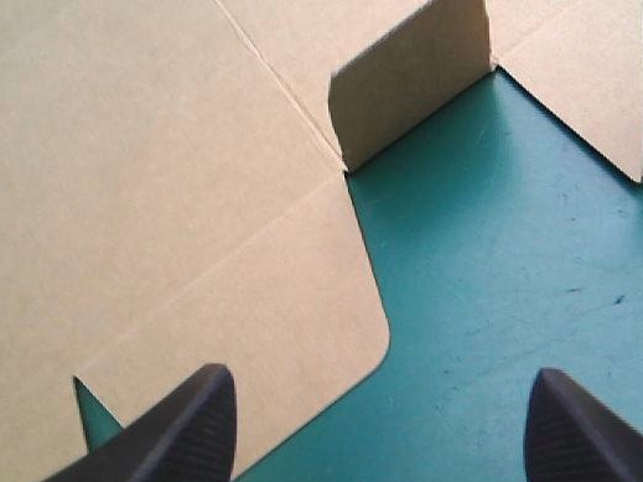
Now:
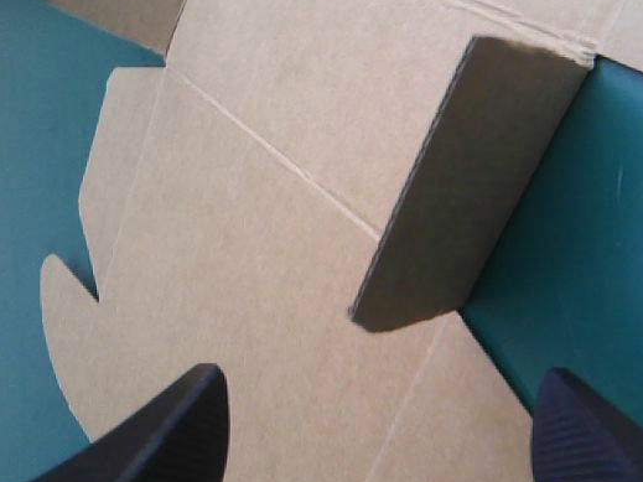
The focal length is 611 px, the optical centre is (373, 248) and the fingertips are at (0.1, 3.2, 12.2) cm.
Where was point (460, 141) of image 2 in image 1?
[436, 24]
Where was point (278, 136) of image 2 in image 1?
[249, 24]
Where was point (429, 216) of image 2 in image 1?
[397, 57]
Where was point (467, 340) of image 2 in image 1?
[343, 198]
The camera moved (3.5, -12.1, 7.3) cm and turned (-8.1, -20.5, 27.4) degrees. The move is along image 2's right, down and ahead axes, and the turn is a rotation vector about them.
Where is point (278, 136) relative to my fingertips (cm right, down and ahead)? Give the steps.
In image 1: (249, 24)
Lens distortion: small
Corrected for the turn = (249, 24) rotated by (8.1, 20.5, -27.4) degrees = (349, -32)
Disparity in y = -32 - 136 = -168 px
Pixels from centre = -32 - 248 = -280 px
Depth = (focal length · move down - pixels from centre · move ahead) / disparity = (611 · (-12.1) - (-280) · 7.3) / (-168) = (-7393.1 - (-2044)) / (-168) = -5349.1 / (-168) = 31.8 cm
Right of the camera = (x - centre x) · depth / focal length = (278 - 373) · 31.8 / 611 = -4.9 cm
Down from the camera = (y - centre y) · depth / focal length = (136 - 248) · 31.8 / 611 = -5.8 cm
From the fingertips = (right, down, depth) - fingertips = (-4.9, -5.8, 31.8) - (0.1, 3.2, 12.2) = (-5.0, -9.0, 19.6) cm
Between the fingers? no
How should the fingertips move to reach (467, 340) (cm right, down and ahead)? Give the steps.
In image 1: (343, 198)
Lens distortion: small
Corrected for the turn = (343, 198) rotated by (8.1, 20.5, -27.4) degrees = (518, 75)
Disparity in y = 75 - 340 = -265 px
Pixels from centre = 75 - 248 = -173 px
Depth = (focal length · move down - pixels from centre · move ahead) / disparity = (611 · (-12.1) - (-173) · 7.3) / (-265) = (-7393.1 - (-1262.9)) / (-265) = -6130.2 / (-265) = 23.1 cm
Right of the camera = (x - centre x) · depth / focal length = (467 - 373) · 23.1 / 611 = 3.6 cm
Down from the camera = (y - centre y) · depth / focal length = (340 - 248) · 23.1 / 611 = 3.5 cm
From the fingertips = (right, down, depth) - fingertips = (3.6, 3.5, 23.1) - (0.1, 3.2, 12.2) = (3.5, 0.3, 10.9) cm
Between the fingers? no
